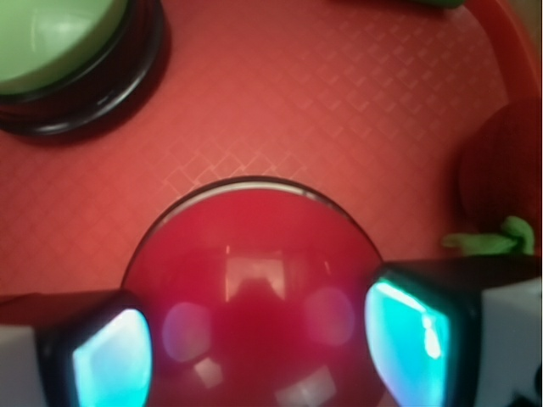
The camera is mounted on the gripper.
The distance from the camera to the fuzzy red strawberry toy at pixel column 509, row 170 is 3.1 inches.
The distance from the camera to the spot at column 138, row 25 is 3.7 inches.
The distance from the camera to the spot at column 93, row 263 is 3.8 inches.
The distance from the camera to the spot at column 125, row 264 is 3.9 inches.
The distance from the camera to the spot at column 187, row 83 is 4.3 inches.
